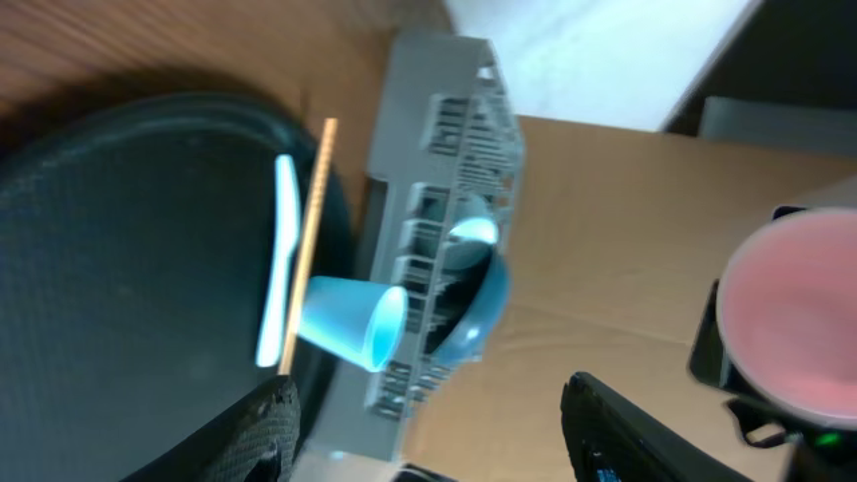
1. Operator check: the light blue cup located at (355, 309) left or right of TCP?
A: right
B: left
B
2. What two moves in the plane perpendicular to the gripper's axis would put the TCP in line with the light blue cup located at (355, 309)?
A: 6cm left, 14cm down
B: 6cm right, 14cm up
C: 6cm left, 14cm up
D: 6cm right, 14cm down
A
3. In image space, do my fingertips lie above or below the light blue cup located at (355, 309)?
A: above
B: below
B
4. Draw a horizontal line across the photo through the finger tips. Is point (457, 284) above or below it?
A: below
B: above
B
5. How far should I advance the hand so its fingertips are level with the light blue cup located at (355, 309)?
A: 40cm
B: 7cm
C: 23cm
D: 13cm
C
